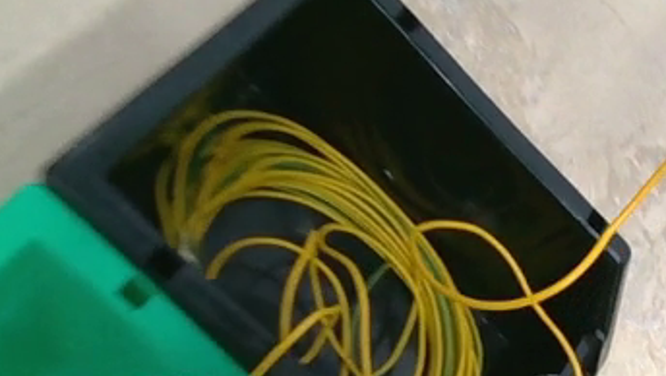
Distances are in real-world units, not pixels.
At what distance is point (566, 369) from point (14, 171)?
0.198 m

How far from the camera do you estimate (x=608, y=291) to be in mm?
280

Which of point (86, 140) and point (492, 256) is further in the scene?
point (492, 256)

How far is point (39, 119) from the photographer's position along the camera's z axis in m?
0.285

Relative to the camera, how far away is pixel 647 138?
0.411m

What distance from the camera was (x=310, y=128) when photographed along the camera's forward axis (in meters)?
0.320

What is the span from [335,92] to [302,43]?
0.021 metres

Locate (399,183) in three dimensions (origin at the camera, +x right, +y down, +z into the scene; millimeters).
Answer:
(26, -2, 312)

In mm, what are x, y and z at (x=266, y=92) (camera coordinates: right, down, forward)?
(-24, -35, 320)

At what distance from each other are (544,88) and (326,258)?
15.2cm

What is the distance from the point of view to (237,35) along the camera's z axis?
0.234 metres

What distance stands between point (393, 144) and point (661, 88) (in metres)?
0.200

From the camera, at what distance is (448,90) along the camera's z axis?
0.861 feet

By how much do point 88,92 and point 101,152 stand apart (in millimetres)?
98

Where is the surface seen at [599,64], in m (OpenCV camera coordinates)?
(0.134, -0.061, 0.413)

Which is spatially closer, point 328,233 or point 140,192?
point 140,192

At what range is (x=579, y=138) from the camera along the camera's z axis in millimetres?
390

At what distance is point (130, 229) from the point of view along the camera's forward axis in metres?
0.202

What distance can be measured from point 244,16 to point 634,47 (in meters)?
0.265

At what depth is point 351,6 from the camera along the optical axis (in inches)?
10.43

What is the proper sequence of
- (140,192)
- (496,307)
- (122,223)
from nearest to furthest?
(122,223), (140,192), (496,307)

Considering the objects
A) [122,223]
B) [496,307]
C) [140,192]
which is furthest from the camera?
[496,307]

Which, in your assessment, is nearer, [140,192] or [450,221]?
[140,192]
